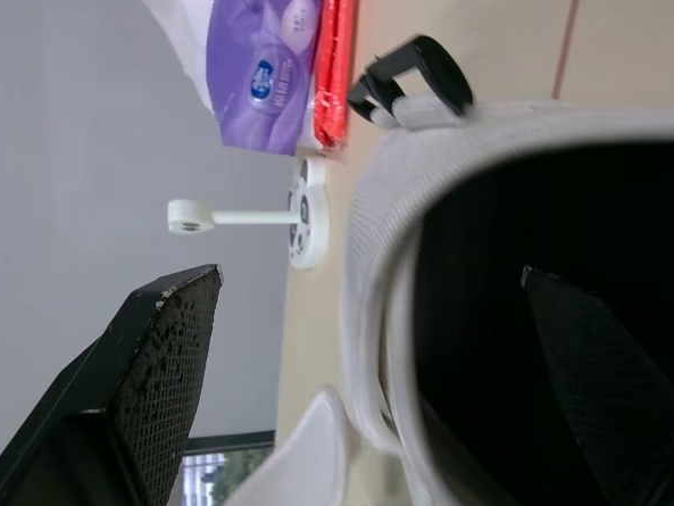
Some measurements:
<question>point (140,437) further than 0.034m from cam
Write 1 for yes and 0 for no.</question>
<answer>1</answer>
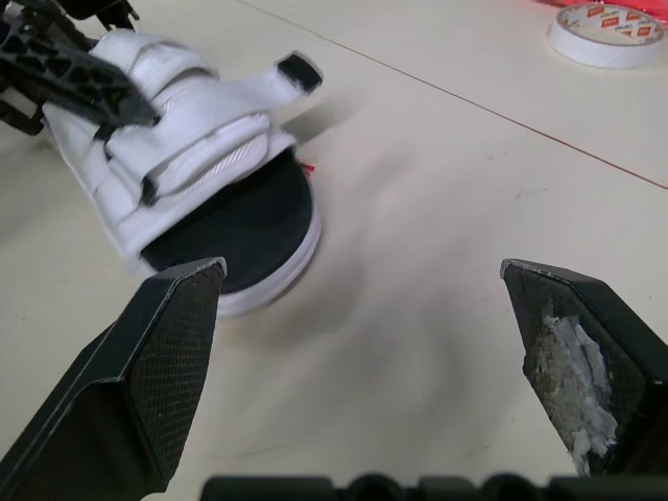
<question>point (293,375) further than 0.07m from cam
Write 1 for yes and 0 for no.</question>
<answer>1</answer>
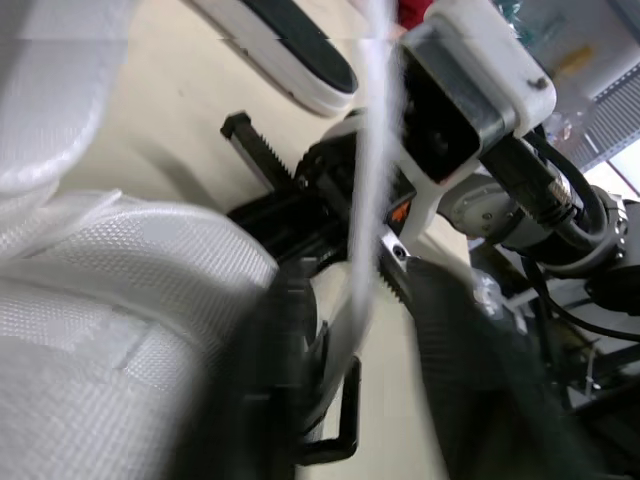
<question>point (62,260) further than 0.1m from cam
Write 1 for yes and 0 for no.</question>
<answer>0</answer>
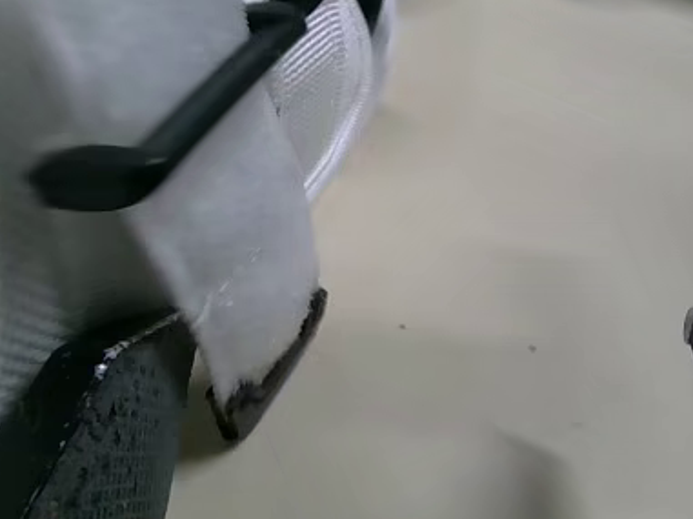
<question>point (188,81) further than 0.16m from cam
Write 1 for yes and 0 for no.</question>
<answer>0</answer>
